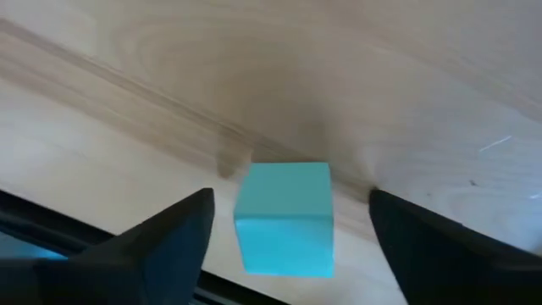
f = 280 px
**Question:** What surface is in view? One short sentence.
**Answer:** It is a pale, wood-grained surface.

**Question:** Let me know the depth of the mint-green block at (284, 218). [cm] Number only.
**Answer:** 8.1

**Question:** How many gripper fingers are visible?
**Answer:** Two fingers

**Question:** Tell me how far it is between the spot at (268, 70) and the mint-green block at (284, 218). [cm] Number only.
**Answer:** 5.1

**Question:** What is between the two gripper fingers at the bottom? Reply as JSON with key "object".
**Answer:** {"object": "turquoise block"}

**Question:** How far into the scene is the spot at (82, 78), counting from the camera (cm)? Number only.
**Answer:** 11.2

